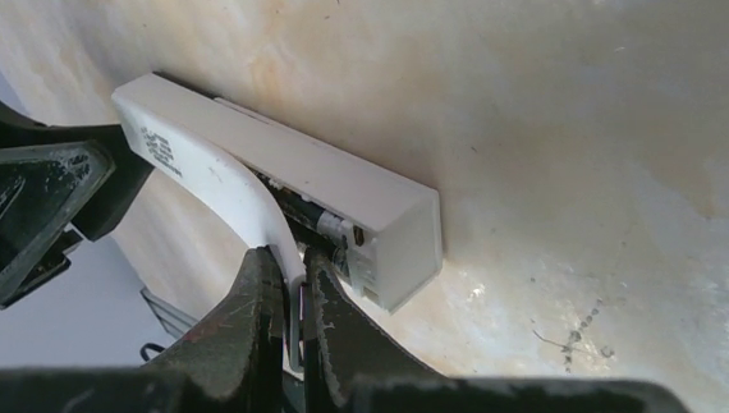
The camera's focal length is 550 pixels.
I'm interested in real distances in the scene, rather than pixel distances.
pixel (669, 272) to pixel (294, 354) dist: 7.6cm.
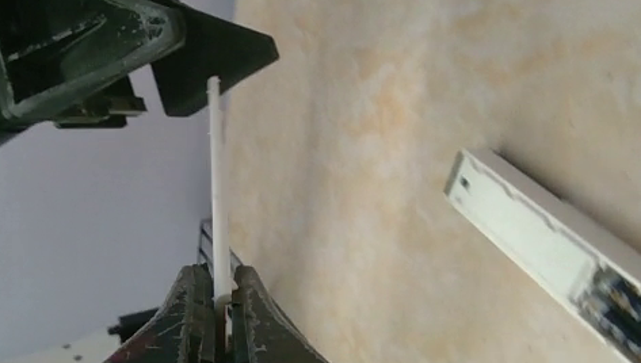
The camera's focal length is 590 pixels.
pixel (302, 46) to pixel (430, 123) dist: 20.2cm.
